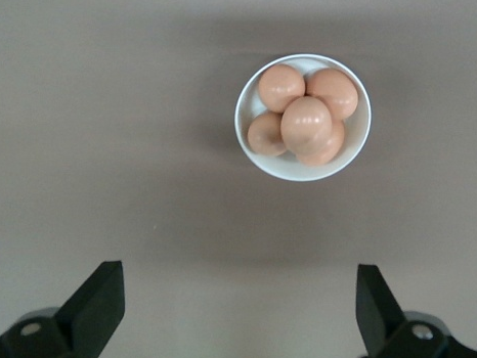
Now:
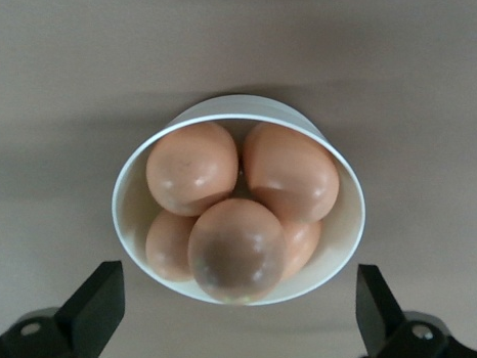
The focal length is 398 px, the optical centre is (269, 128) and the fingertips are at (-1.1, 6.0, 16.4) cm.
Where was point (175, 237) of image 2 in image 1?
[268, 125]
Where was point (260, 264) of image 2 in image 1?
[318, 129]
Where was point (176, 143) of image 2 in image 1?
[276, 71]
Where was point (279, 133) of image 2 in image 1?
[328, 71]
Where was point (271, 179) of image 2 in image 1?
[323, 93]
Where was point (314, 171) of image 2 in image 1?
[346, 90]
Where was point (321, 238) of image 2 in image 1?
[345, 141]
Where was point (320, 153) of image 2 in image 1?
[349, 81]
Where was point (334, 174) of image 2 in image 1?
[356, 94]
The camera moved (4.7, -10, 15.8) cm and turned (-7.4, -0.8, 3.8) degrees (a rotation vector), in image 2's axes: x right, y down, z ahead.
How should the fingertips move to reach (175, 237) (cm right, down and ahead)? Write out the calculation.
In image 1: (268, 125)
Lens distortion: small
Corrected for the turn = (268, 125) rotated by (7.4, 0.8, -3.8) degrees = (272, 73)
Disparity in y = 73 − 237 = -164 px
Pixels from centre = 73 − 128 = -55 px
Depth = (focal length × move down − pixels from centre × move ahead) ÷ disparity = (398 × (-10) − (-55) × 15.8) ÷ (-164) = (-3980 − (-869)) ÷ (-164) = -3111 ÷ (-164) = 19.0 cm
Right of the camera = (x − centre x) × depth ÷ focal length = (175 − 269) × 19.0 ÷ 398 = -4.5 cm
Down from the camera = (y − centre y) × depth ÷ focal length = (237 − 128) × 19.0 ÷ 398 = 5.2 cm
From the fingertips = (right, down, depth) − fingertips = (-4.5, 5.2, 19.0) − (-1.1, 6.0, 16.4) = (-3.4, -0.8, 2.6) cm
Between the fingers? no
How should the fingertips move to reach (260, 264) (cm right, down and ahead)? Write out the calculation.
In image 1: (318, 129)
Lens distortion: small
Corrected for the turn = (318, 129) rotated by (7.4, 0.8, -3.8) degrees = (322, 74)
Disparity in y = 74 − 264 = -190 px
Pixels from centre = 74 − 128 = -54 px
Depth = (focal length × move down − pixels from centre × move ahead) ÷ disparity = (398 × (-10) − (-54) × 15.8) ÷ (-190) = (-3980 − (-853.2)) ÷ (-190) = -3126.8 ÷ (-190) = 16.5 cm
Right of the camera = (x − centre x) × depth ÷ focal length = (260 − 269) × 16.5 ÷ 398 = -0.4 cm
Down from the camera = (y − centre y) × depth ÷ focal length = (264 − 128) × 16.5 ÷ 398 = 5.6 cm
From the fingertips = (right, down, depth) − fingertips = (-0.4, 5.6, 16.5) − (-1.1, 6.0, 16.4) = (0.7, -0.4, 0.1) cm
Between the fingers? yes
